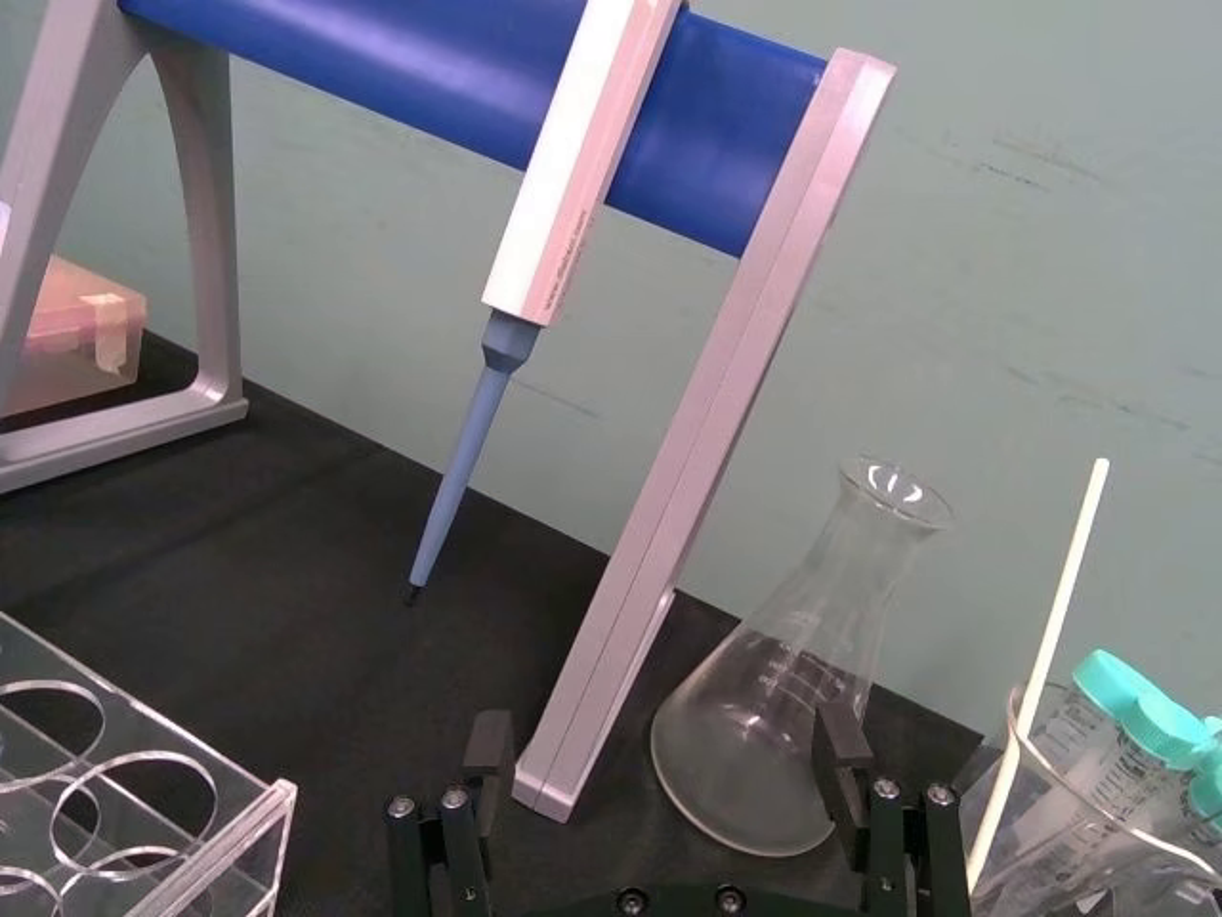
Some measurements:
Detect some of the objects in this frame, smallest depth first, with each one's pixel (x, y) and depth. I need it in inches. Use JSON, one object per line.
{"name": "pipette", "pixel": [610, 65], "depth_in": 8.6}
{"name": "blue pipette stand", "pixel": [722, 107], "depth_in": 9.5}
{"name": "glass beaker", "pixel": [1053, 847], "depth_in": 9.5}
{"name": "glass beaker", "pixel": [732, 746], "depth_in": 11.0}

